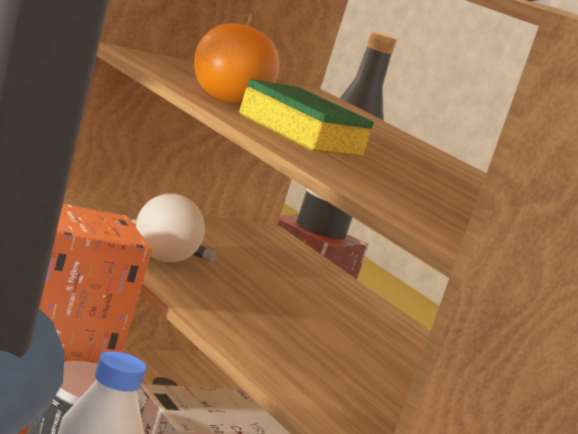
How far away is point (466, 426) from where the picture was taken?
2.360 feet

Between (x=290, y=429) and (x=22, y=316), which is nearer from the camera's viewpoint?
(x=22, y=316)

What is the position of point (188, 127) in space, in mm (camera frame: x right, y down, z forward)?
(-95, -84, 1141)

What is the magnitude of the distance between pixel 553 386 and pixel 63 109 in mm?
342

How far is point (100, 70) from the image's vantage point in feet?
3.510

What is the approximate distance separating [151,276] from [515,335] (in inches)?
13.73

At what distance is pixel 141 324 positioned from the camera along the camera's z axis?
119.6 centimetres

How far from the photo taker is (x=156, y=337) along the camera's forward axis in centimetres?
121.2

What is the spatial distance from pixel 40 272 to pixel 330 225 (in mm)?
710

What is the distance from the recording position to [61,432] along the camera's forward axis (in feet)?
2.520

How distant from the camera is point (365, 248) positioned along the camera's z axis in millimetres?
1391

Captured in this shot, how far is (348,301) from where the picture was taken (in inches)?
41.74

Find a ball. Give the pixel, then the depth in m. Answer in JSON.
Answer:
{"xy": [171, 227], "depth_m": 0.977}

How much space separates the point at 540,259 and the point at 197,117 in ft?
1.016

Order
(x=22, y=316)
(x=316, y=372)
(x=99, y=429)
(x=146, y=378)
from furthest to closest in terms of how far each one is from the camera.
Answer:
(x=146, y=378) > (x=316, y=372) > (x=99, y=429) > (x=22, y=316)

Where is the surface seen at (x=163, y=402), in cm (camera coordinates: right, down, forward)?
(-9.8, 14.5, 94.8)

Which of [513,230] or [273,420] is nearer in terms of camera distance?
[513,230]

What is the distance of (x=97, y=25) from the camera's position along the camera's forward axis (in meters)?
0.647
